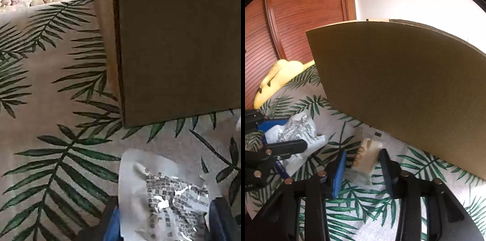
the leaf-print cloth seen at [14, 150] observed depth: 170 mm
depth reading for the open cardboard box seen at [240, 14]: 120 mm
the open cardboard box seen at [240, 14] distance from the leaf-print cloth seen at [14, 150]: 153 mm
